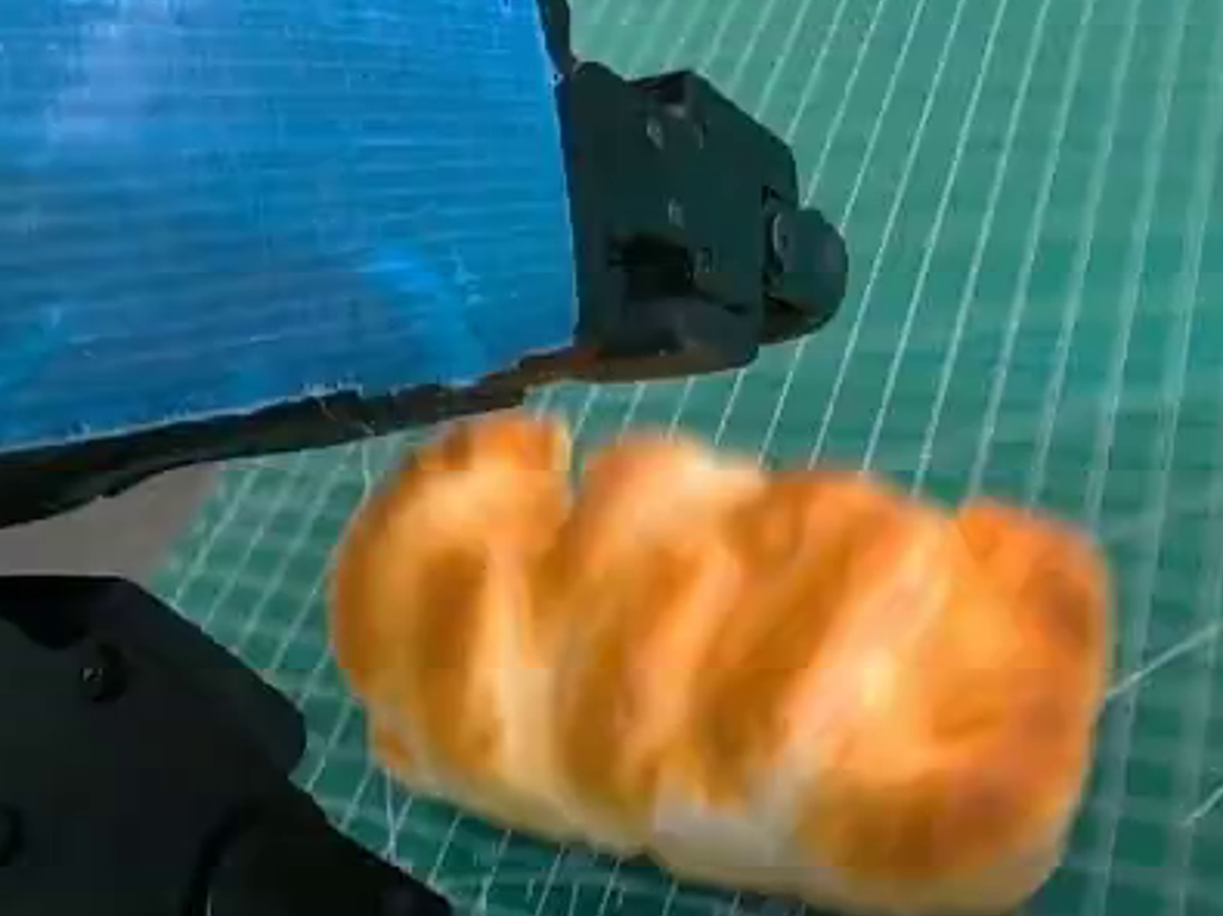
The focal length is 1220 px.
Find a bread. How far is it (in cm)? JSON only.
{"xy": [815, 685], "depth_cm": 15.2}
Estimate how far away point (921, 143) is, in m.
0.26
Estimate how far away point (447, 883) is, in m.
0.19
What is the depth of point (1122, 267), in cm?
22.4
